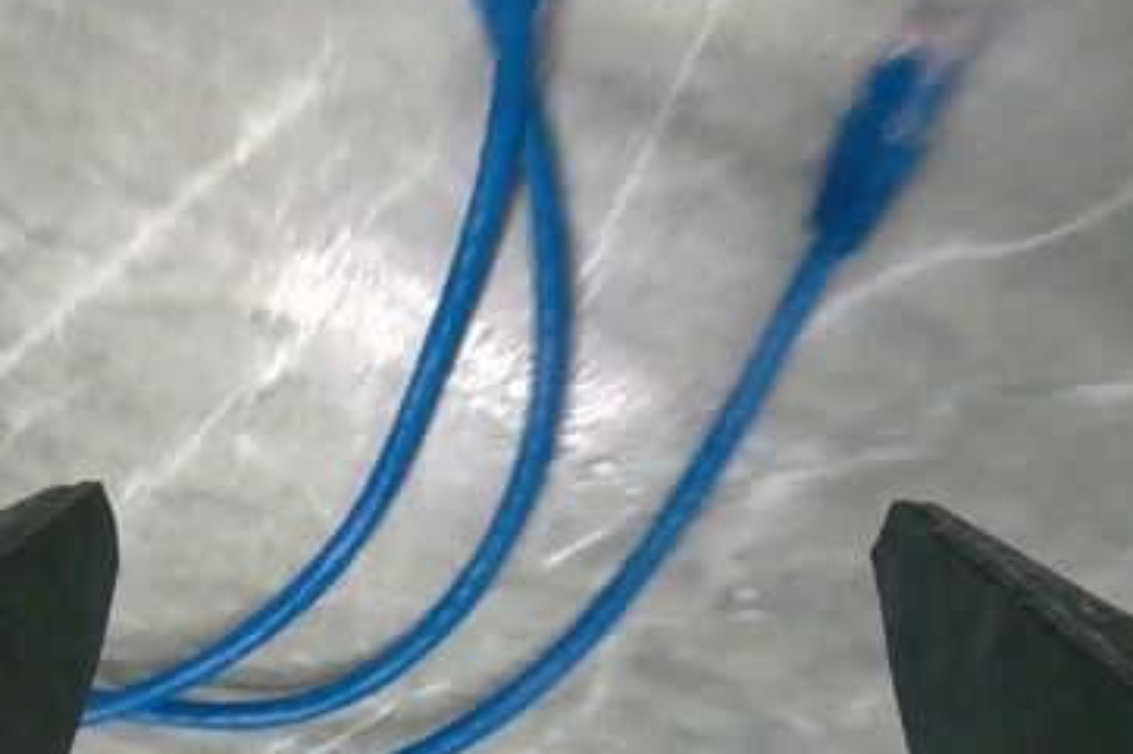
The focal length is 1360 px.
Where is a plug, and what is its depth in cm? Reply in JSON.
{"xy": [887, 132], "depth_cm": 22.6}
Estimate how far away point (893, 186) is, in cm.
22.9
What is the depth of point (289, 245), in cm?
25.8
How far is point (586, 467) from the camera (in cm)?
25.9
